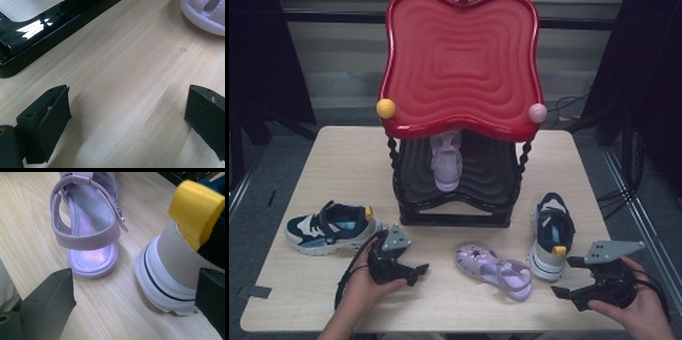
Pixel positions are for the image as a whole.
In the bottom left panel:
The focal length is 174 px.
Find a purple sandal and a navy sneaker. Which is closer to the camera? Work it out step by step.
Purple sandal: at (87, 223), depth ≈ 19.9 cm
Navy sneaker: at (206, 247), depth ≈ 10.1 cm
Compare the depths: 10.1 < 19.9
Answer: navy sneaker
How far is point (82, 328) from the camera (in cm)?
16.3
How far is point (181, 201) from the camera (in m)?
0.091
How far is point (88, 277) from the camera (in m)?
0.175
